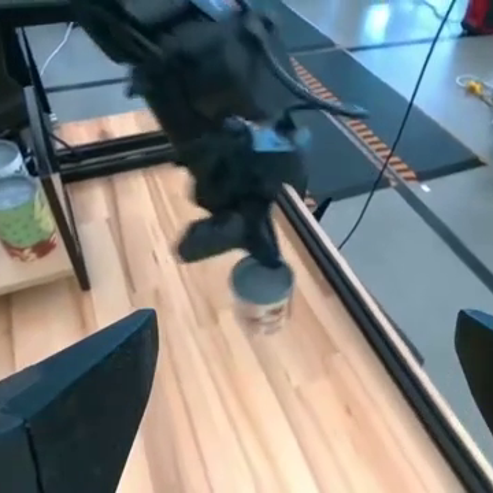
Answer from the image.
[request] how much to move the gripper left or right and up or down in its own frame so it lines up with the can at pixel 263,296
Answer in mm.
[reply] left by 19, then down by 138
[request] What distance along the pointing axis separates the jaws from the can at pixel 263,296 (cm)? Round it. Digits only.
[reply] 29
